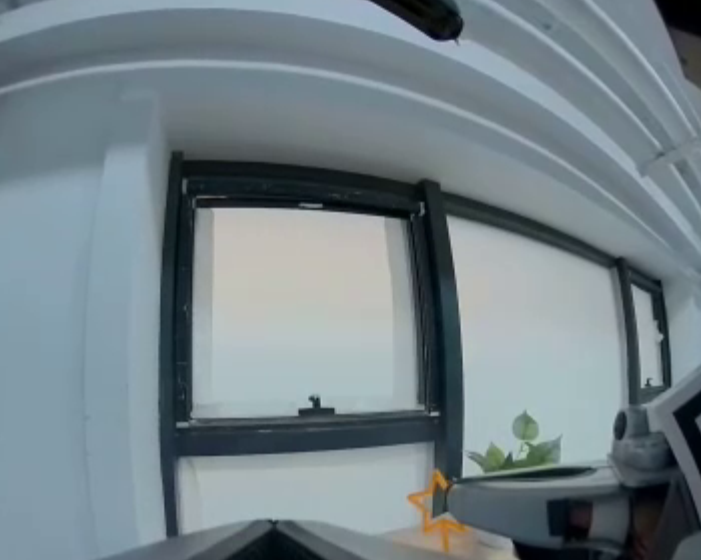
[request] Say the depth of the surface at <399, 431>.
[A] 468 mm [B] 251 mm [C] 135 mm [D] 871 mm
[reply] [D] 871 mm
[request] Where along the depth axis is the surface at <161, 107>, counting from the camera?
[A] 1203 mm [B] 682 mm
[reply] [B] 682 mm
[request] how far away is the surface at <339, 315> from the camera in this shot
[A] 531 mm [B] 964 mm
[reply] [B] 964 mm
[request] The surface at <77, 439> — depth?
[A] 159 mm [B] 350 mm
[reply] [B] 350 mm
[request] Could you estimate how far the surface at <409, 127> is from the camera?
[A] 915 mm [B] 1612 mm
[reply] [A] 915 mm
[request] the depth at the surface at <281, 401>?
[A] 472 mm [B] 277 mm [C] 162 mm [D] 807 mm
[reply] [D] 807 mm
